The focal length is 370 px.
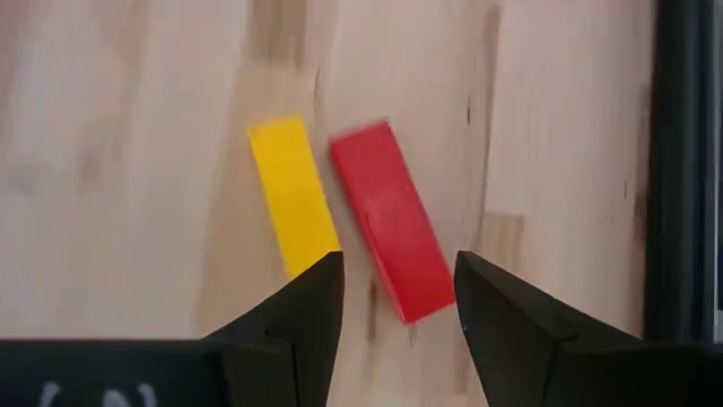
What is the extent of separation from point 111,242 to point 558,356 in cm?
17.3

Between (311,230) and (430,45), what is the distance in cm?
11.6

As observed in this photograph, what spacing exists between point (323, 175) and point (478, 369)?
4.44 inches

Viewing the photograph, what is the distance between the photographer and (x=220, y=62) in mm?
173

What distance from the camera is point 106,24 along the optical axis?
167 mm

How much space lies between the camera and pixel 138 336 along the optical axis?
156mm

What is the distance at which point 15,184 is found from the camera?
0.154 metres

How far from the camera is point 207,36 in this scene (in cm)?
17.3

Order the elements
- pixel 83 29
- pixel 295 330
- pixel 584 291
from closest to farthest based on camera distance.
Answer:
pixel 295 330, pixel 83 29, pixel 584 291

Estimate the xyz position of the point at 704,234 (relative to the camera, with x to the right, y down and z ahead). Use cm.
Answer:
(17.6, 1.5, 18.8)

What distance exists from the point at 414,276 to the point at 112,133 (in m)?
0.149

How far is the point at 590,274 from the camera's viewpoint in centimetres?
19.3

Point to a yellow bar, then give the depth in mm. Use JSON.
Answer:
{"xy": [294, 193], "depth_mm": 158}

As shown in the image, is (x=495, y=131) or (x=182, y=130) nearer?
(x=182, y=130)

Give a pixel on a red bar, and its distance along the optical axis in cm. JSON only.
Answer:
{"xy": [393, 234], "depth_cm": 16.3}

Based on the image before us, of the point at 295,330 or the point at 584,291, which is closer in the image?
the point at 295,330

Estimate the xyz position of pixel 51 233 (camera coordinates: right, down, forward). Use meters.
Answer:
(-0.134, 0.012, 0.155)

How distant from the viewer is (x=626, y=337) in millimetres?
60

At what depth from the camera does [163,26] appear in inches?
6.71
